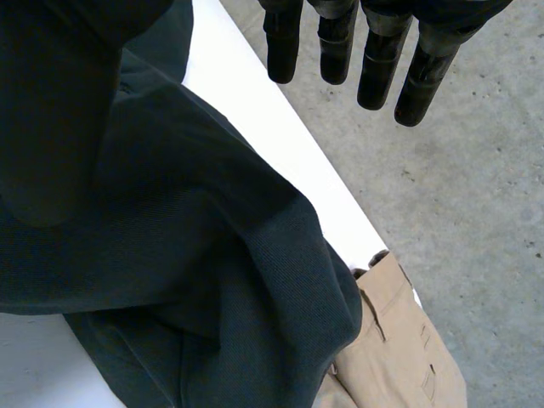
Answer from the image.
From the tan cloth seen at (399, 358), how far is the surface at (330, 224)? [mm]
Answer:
240 mm
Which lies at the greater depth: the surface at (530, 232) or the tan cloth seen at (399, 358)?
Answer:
The surface at (530, 232)
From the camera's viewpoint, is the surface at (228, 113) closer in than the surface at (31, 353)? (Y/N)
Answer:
N
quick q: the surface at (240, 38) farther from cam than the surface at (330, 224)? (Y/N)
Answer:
Y
